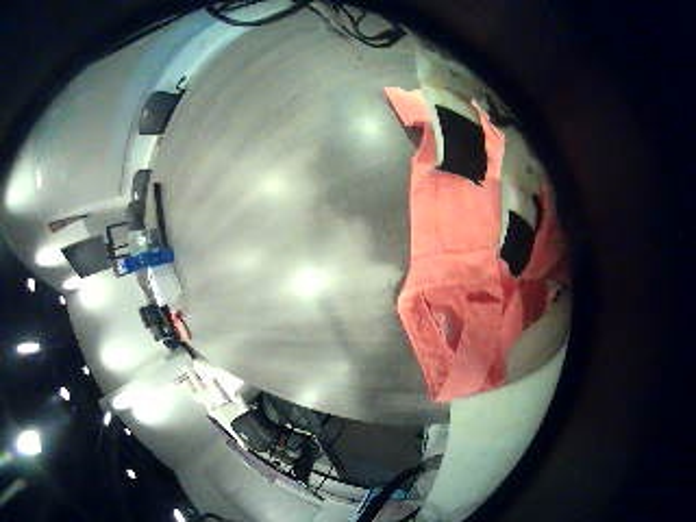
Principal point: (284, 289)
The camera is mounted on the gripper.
Between pixel column 220, row 290 and pixel column 151, row 370, the lens is nearest to pixel column 220, row 290.
The depth of pixel column 253, row 279 is 13.7 inches.
The direct distance between pixel column 255, row 231 and pixel column 242, row 207 works out to 2.4 inches.
Judging by eye, pixel column 314, row 220 is 8.9 inches from the camera.
Measured from the camera, pixel column 270, row 351 is 15.6 inches away.
The camera is separated from pixel column 255, row 231 by 11.9 inches.
